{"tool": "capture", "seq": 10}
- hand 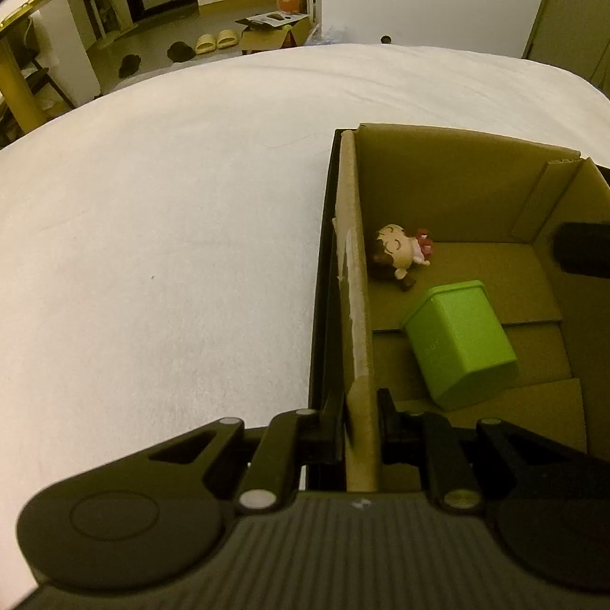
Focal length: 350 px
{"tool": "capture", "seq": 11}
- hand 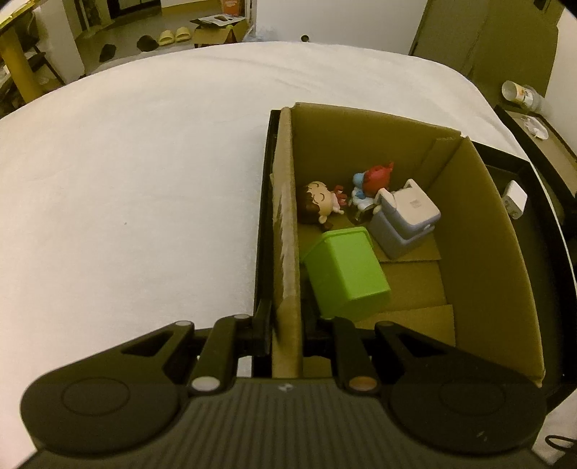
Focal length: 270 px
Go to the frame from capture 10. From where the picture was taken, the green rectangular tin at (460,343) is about 161mm away.
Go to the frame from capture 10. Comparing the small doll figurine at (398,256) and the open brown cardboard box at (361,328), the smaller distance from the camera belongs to the open brown cardboard box.
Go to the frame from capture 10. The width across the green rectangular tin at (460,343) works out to 47mm.
